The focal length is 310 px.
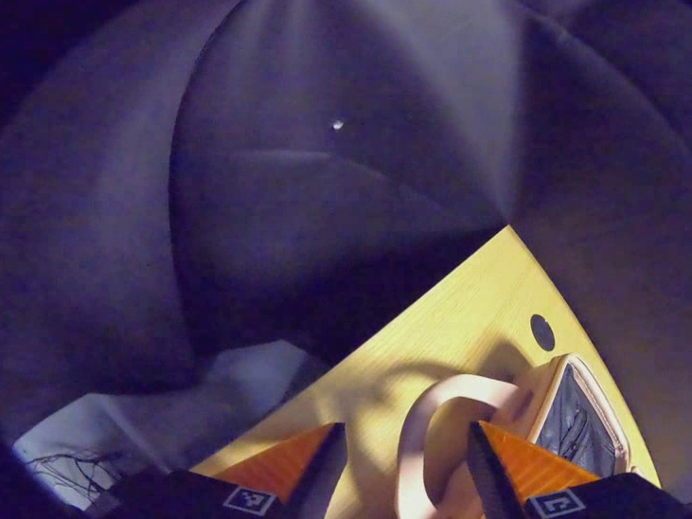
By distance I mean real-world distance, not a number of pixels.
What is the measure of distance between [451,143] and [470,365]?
0.275 meters

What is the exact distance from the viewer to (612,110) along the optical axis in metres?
0.178

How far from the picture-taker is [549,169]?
0.963 ft

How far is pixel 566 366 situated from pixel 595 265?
0.220m

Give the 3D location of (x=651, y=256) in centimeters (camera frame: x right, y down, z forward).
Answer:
(35.1, -1.9, 21.9)

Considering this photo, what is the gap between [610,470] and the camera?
152 mm

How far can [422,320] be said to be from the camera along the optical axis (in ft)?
0.810

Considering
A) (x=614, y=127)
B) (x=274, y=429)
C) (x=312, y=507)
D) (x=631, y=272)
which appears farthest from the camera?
(x=631, y=272)

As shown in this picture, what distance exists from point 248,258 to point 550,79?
1.370 ft

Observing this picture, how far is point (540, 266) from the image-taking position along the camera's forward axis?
1.294ft

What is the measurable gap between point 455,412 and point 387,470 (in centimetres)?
7.7

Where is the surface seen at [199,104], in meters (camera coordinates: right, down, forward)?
(-0.137, -0.156, 0.213)

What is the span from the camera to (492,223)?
1.360ft

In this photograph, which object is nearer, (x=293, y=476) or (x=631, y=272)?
(x=293, y=476)

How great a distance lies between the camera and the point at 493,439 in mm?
98

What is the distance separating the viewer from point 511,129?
285 millimetres

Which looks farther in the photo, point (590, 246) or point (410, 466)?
point (590, 246)
